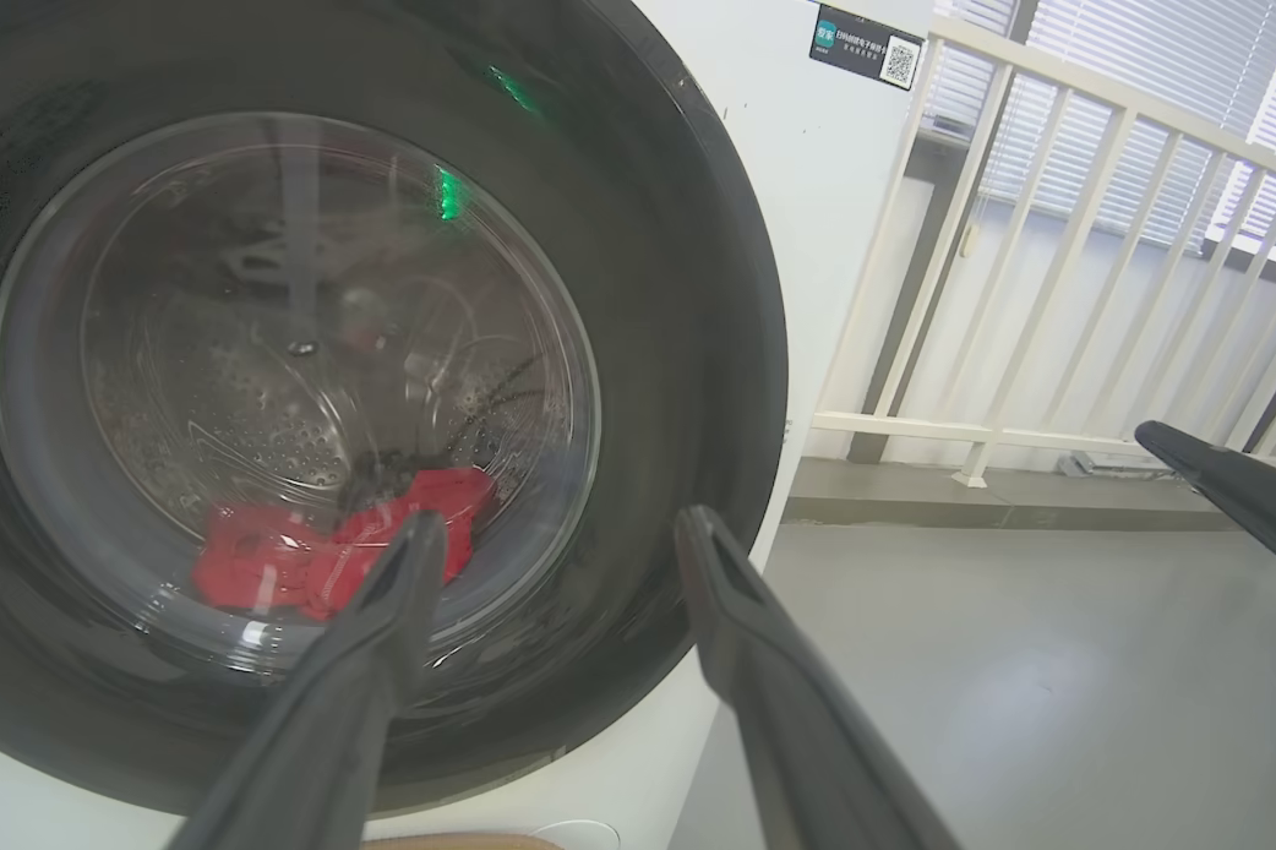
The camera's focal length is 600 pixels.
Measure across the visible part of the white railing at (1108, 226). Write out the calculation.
Actual span: about 88.4 cm
Edges: (1028, 448), (1155, 99)
Apparent span = sqrt((1155 - 1028)^2 + (448 - 99)^2) = 371 px
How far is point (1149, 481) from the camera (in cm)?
185.5
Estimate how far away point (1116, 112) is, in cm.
129.7
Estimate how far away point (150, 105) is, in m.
0.231
